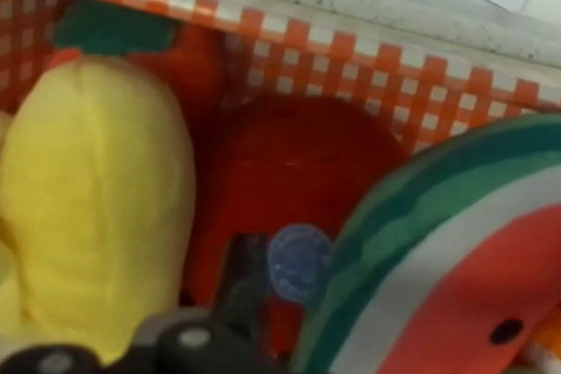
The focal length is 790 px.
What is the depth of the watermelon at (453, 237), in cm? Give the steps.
Real span ≈ 4.6 cm
Endpoints: (384, 178), (544, 316)
Span in the image = √((544 − 384)² + (316 − 178)²) = 211 px
Depth = focal length × real span ÷ span in the image = 790 × 4.6 ÷ 211 = 17.2 cm
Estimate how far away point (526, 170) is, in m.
0.161
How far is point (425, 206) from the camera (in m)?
0.167
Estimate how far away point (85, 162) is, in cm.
19.1
